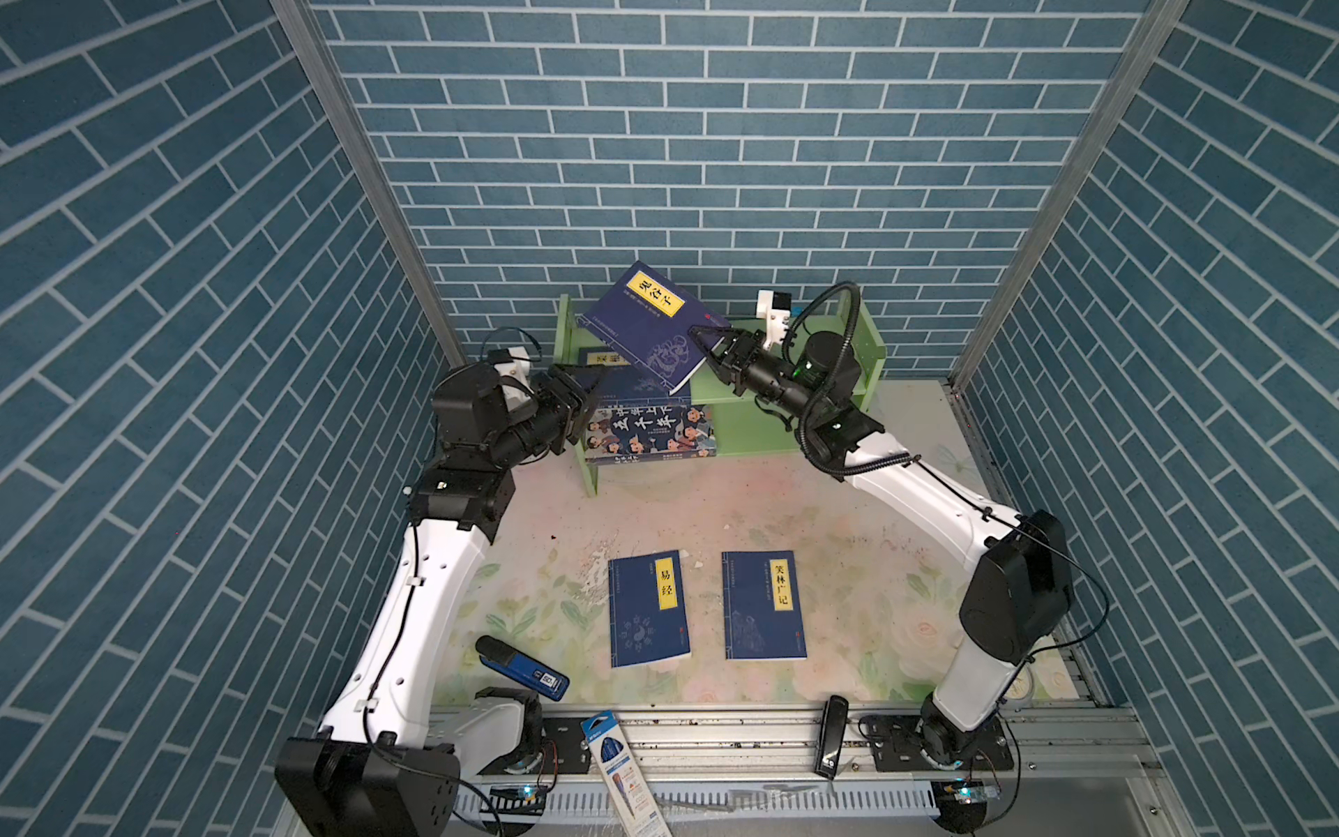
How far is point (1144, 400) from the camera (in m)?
0.762
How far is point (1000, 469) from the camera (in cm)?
113.1
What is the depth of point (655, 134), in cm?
85.5
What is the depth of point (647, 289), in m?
0.751
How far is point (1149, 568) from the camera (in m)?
0.754
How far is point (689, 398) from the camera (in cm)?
82.2
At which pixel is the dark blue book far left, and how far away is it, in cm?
(622, 571), 92.8 cm
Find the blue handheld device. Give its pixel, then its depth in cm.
(505, 658), 79.3 cm
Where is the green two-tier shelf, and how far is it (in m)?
(591, 478), 0.979 m
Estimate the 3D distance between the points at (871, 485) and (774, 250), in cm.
60.1
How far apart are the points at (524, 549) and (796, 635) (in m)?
0.516
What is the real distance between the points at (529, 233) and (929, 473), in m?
0.837
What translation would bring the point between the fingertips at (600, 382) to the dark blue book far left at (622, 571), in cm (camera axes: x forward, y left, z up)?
22.8, 0.3, -32.2
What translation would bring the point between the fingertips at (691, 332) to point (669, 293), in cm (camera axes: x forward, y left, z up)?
2.6, 3.2, 6.1
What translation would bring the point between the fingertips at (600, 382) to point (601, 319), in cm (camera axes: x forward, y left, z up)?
4.3, 0.7, 9.4
